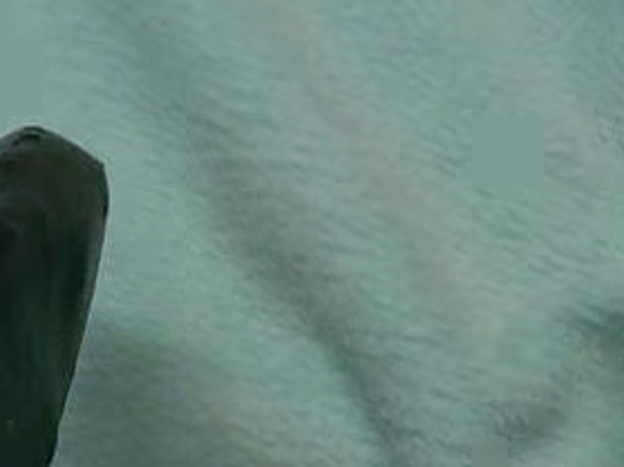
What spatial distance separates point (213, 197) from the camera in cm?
13.0

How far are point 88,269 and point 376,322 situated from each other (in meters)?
0.041

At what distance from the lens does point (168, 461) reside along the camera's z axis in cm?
11.9

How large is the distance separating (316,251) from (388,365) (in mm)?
18

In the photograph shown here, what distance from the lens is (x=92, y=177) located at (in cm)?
9.7

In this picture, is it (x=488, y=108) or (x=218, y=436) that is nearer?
(x=218, y=436)

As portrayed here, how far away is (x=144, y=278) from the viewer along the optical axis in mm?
125

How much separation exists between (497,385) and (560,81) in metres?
0.054

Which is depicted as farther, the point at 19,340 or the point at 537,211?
the point at 537,211

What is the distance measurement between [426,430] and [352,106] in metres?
0.051

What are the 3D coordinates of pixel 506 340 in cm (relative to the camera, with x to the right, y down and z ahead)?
(2.6, 1.4, 12.1)

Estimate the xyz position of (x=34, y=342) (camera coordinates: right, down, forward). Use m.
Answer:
(-0.023, 0.009, 0.079)

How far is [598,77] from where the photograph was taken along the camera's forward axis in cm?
14.6

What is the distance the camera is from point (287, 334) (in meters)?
0.120

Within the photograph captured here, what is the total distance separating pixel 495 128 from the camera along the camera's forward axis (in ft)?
0.456

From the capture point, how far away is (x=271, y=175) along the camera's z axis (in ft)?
0.433

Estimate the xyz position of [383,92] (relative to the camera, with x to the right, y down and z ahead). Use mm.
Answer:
(11, -23, 142)

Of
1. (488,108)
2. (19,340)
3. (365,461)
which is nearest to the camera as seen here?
(19,340)

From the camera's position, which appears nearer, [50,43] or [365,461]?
[365,461]

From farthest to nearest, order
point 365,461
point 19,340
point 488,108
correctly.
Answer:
point 488,108
point 365,461
point 19,340

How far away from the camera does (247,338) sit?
12.0 cm

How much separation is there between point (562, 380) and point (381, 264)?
2.8cm
